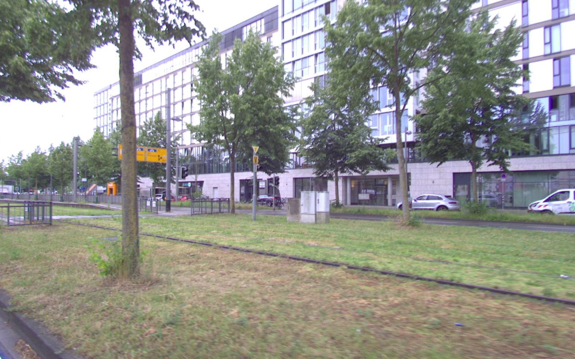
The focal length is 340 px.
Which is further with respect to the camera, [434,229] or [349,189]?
[349,189]

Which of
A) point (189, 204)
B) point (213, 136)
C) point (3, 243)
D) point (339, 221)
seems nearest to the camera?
point (3, 243)

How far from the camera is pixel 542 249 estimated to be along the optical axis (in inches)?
335

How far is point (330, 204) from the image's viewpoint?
14963 millimetres

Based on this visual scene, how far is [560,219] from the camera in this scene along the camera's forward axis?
19.3 metres

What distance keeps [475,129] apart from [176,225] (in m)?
18.6

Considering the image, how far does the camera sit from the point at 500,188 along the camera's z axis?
33.6 metres

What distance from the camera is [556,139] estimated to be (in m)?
31.4

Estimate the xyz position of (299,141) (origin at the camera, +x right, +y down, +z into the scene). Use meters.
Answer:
(0.69, -2.14, 20.11)

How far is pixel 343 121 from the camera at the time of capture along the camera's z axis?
1204 inches

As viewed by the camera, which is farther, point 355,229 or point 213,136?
point 213,136

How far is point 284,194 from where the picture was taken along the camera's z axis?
4941 centimetres

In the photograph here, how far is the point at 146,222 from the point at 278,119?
9.16 meters

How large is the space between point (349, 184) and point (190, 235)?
1384 inches

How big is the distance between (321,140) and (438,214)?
34.6ft

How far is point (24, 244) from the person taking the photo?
27.6 feet

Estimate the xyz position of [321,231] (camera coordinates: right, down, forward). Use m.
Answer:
(1.15, 1.73, 11.68)

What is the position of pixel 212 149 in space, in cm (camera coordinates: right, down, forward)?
(-472, -182, 2135)

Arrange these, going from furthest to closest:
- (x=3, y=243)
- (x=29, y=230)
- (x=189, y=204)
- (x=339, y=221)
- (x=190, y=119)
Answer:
(x=190, y=119)
(x=189, y=204)
(x=339, y=221)
(x=29, y=230)
(x=3, y=243)

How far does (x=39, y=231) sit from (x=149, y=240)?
17.6 ft

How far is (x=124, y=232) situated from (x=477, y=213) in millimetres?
20660

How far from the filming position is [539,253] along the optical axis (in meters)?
7.59

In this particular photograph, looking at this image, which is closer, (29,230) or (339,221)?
(29,230)
